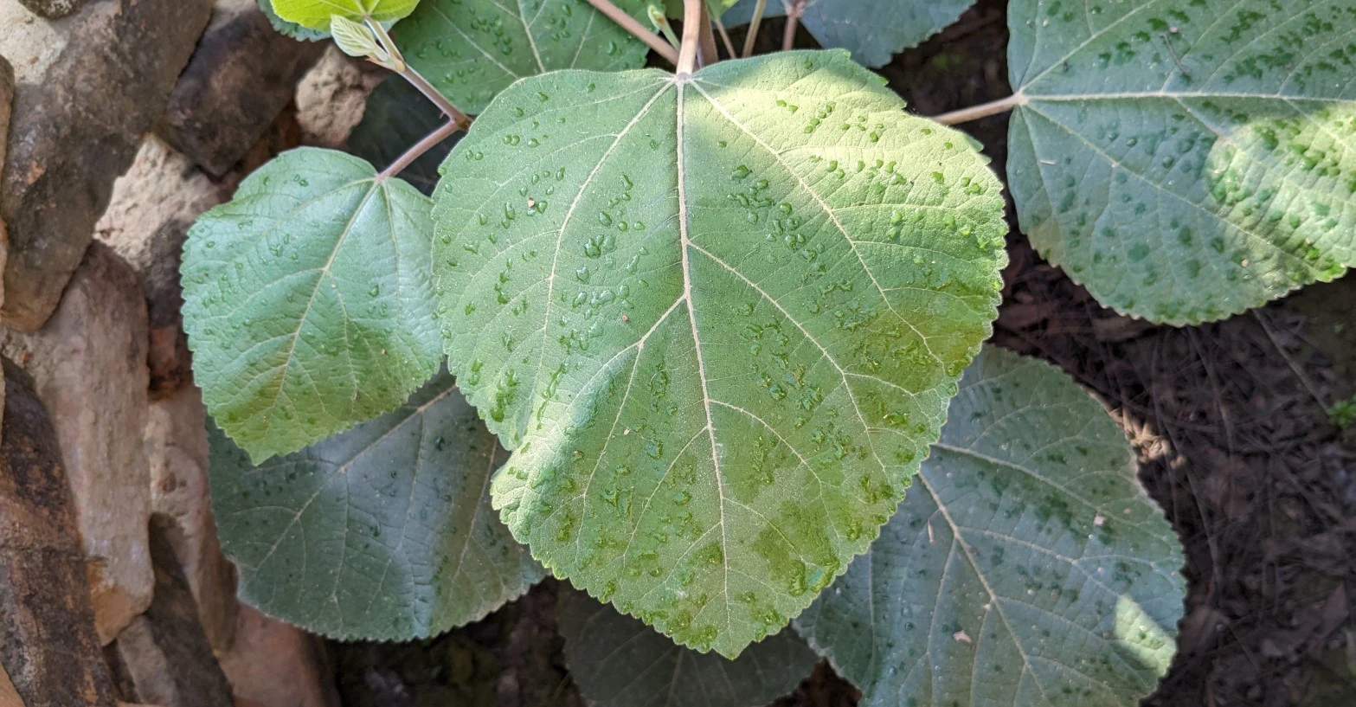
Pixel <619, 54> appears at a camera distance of 14.0 inches.
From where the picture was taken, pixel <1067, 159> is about 14.0 inches away.
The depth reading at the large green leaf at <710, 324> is 10.6 inches.
